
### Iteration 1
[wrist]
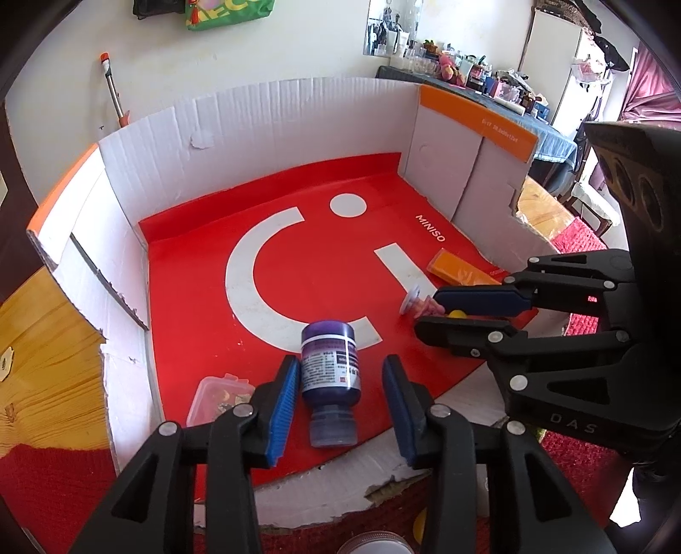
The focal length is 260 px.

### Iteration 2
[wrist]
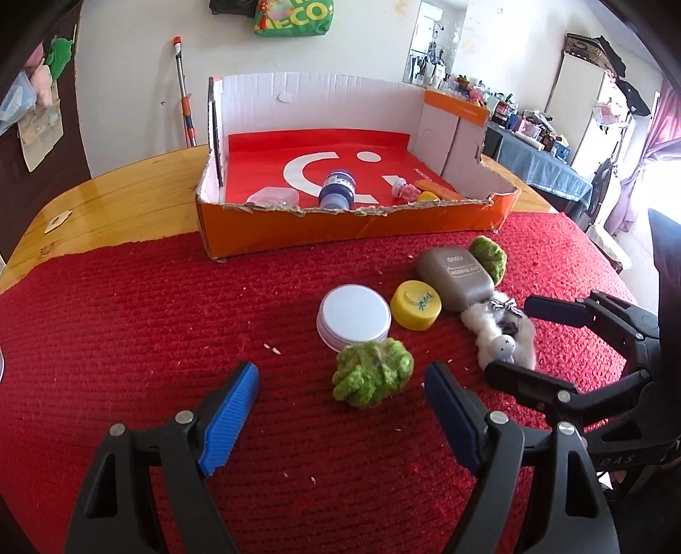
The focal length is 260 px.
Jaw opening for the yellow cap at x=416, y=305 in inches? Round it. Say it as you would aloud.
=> one inch
